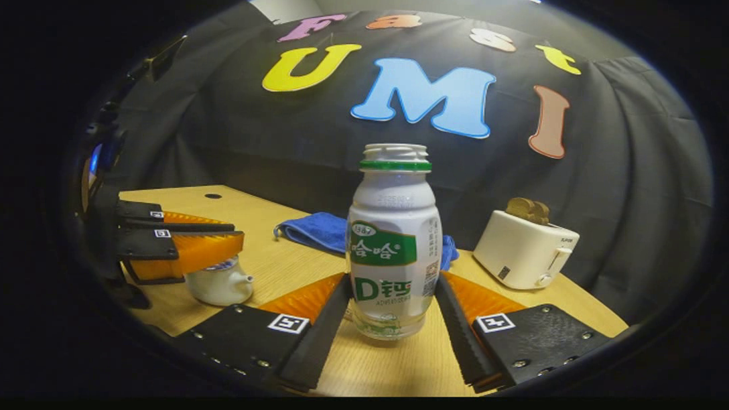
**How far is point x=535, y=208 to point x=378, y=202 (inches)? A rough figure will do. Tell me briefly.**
About 17in, straight-line.

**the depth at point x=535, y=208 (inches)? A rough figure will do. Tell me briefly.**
Roughly 13in.

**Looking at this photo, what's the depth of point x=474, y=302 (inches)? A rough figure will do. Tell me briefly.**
Looks like 3in.

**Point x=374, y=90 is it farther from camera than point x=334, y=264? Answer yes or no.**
Yes

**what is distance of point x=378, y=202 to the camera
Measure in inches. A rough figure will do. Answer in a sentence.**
It's about 4in away.

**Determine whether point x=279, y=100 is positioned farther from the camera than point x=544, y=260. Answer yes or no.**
Yes

